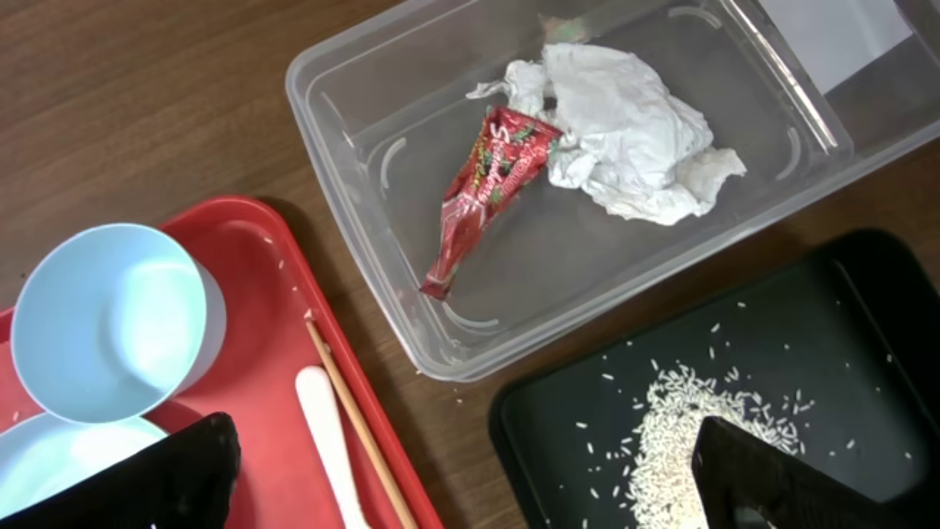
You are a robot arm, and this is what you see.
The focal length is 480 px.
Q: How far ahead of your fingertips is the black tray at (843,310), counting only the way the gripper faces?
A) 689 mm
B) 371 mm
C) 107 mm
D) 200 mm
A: D)
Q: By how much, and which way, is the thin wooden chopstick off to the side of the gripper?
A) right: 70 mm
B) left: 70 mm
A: B)
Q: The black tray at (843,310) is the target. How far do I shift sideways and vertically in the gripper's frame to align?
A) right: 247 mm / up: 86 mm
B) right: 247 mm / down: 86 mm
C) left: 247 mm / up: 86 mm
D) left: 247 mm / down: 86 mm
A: B)
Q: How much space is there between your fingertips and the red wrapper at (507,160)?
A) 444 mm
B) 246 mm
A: B)
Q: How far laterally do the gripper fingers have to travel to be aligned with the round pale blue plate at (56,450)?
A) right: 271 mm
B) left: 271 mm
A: B)
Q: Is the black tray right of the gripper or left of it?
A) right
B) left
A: A)
